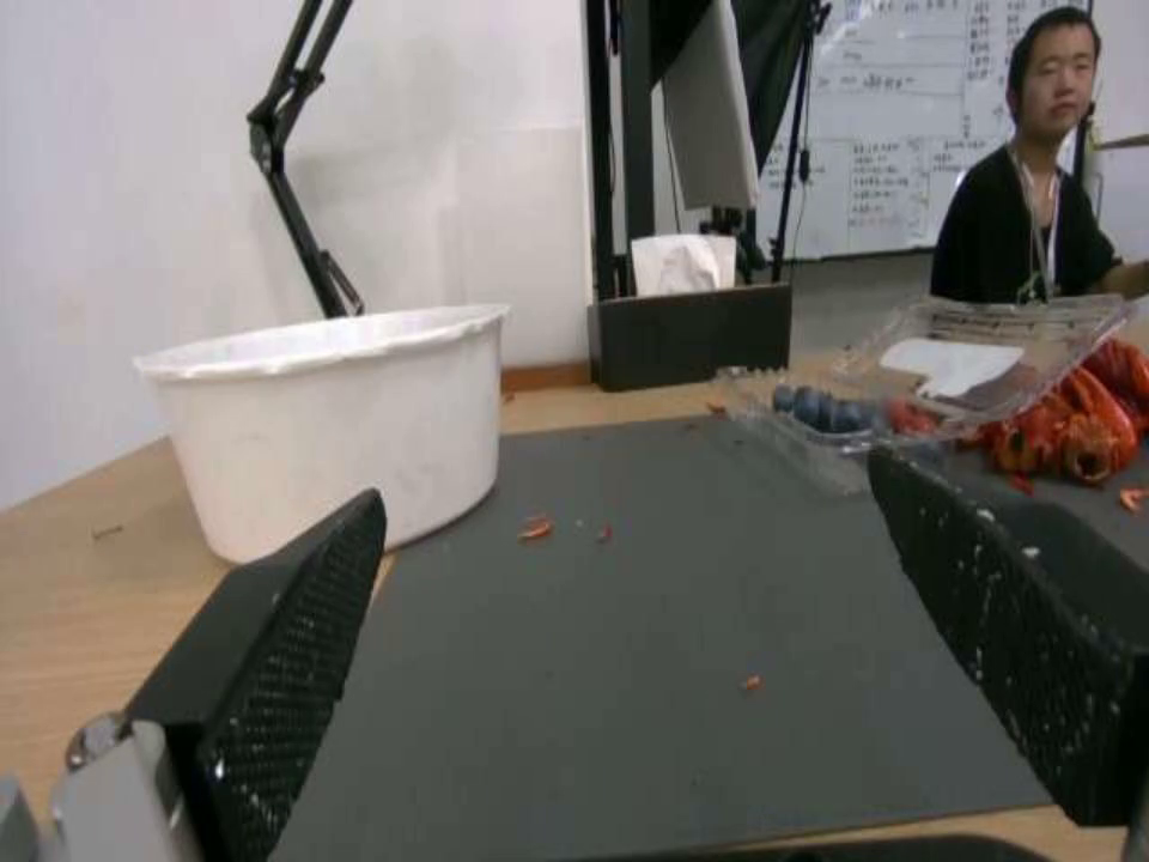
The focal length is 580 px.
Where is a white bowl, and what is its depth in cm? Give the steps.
Position in the image: (347, 420)
Opposite edges: (177, 453), (499, 417)
Size in pixels = √((499 − 177)² + (453 − 417)²) = 324 px
Physical size ≈ 17.9 cm
Depth = focal length × physical size / size in pixels = 580 × 17.9 / 324 = 32.0 cm
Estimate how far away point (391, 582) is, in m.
0.298
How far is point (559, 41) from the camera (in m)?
0.696
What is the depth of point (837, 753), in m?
0.172
